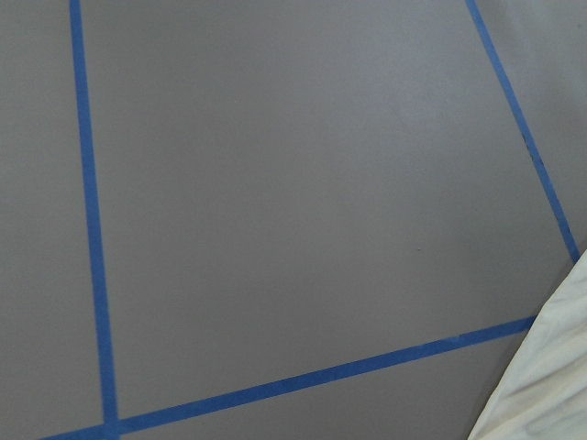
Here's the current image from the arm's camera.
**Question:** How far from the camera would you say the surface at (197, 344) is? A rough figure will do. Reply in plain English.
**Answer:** 32 centimetres, roughly.

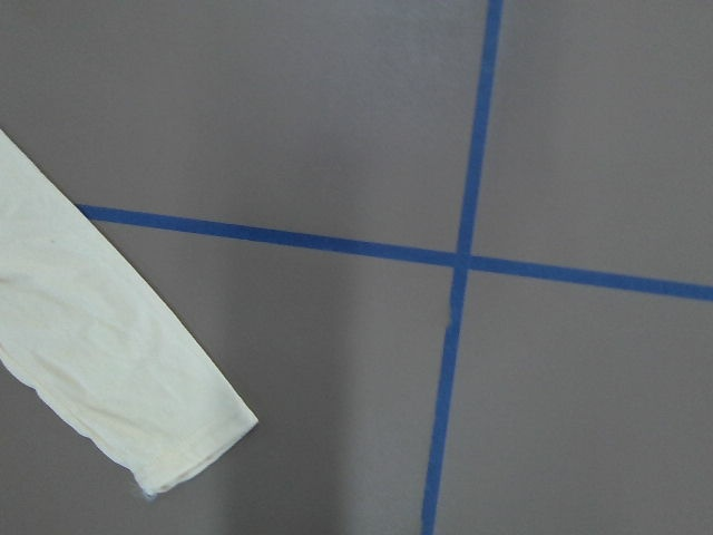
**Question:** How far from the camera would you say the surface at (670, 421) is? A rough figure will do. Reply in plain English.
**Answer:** 35 centimetres, roughly.

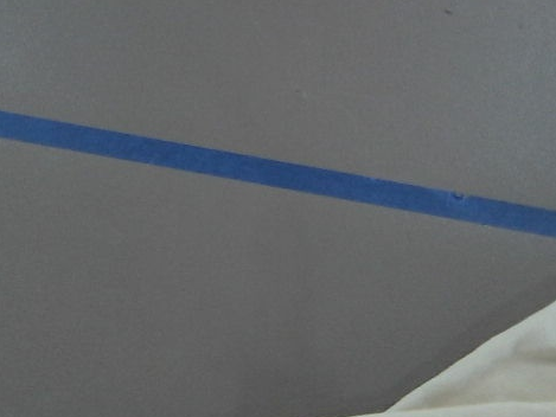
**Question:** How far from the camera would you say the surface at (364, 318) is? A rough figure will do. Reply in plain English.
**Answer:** 18 centimetres, roughly.

